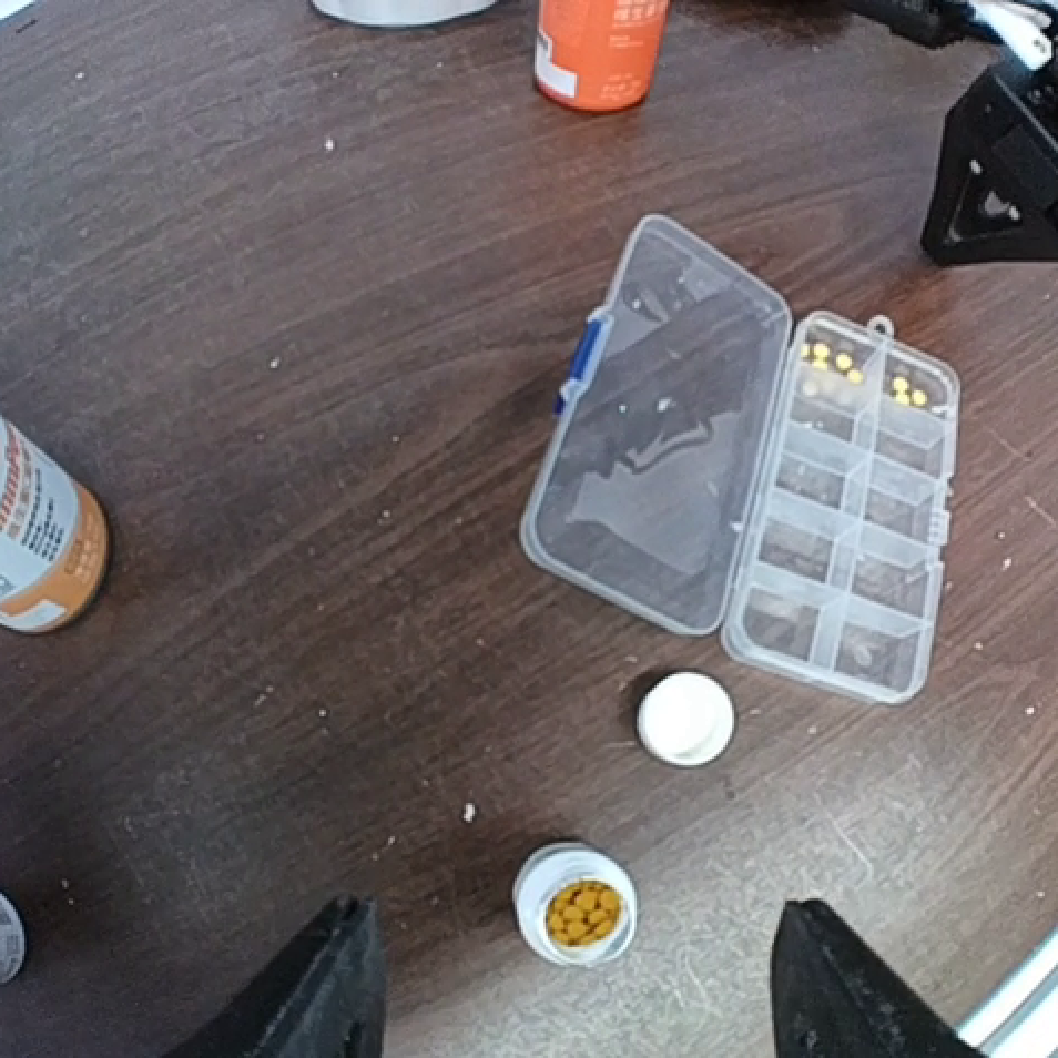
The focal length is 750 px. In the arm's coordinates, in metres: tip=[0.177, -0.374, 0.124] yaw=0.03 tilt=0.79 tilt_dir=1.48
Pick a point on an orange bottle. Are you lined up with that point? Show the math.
Orange bottle: at (593, 65)
Going straight down, the gripper lands at: (545, 896)
Error right in the picture: about 0.015 m
Error up in the picture: about 0.302 m
Picture right, in the arm's axes = (cos(yaw), sin(yaw)) = (cos(0.03), sin(0.03)) = (1.000, 0.030)
Picture up, in the arm's axes = (-sin(yaw), cos(yaw)) = (-0.030, 1.000)
Move = error right * picture right + error up * picture up = 0.015 * (1.000, 0.030) + 0.302 * (-0.030, 1.000) = (0.006, 0.302) m
Goal = tip + move = (0.177, -0.374) + (0.006, 0.302) = (0.183, -0.072) m
Distance to move = sqrt(0.006^2 + 0.302^2) = 0.302 m
Lined up (within 0.02 m)? 0.302 >= 0.02, so no
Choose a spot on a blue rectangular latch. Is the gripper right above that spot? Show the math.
Blue rectangular latch: at (588, 349)
Going straight down, the gripper lands at: (545, 896)
Error right in the picture: about 0.011 m
Error up in the picture: about 0.146 m
Picture right, in the arm's axes = (cos(yaw), sin(yaw)) = (cos(0.03), sin(0.03)) = (1.000, 0.030)
Picture up, in the arm's axes = (-sin(yaw), cos(yaw)) = (-0.030, 1.000)
Move = error right * picture right + error up * picture up = 0.011 * (1.000, 0.030) + 0.146 * (-0.030, 1.000) = (0.007, 0.146) m
Goal = tip + move = (0.177, -0.374) + (0.007, 0.146) = (0.184, -0.228) m
Distance to move = sqrt(0.007^2 + 0.146^2) = 0.146 m
Lined up (within 0.02 m)? 0.146 >= 0.02, so no
